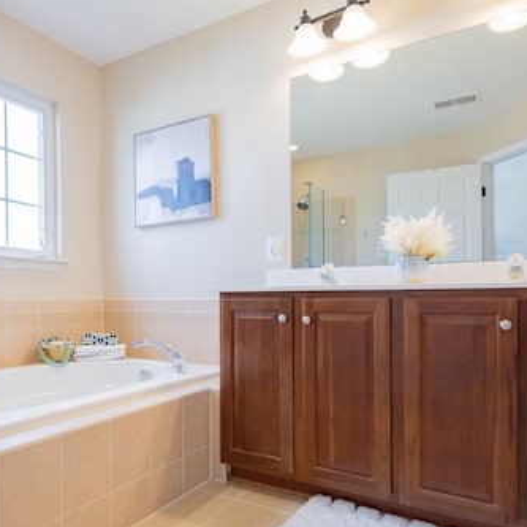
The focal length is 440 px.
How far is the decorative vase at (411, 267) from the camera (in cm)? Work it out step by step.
Edge pixels: (395, 264), (428, 264)
Physical size: about 13.2 cm
Size in the image = 428 - 395 = 33 px
Distance = focal length * physical size / size in the image = 440 * 13.2 / 33 = 176.0 cm
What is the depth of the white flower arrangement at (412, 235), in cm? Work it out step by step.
Edge pixels: (379, 237), (454, 237)
Physical size: about 29.8 cm
Size in the image = 454 - 379 = 75 px
Distance = focal length * physical size / size in the image = 440 * 29.8 / 75 = 174.8 cm
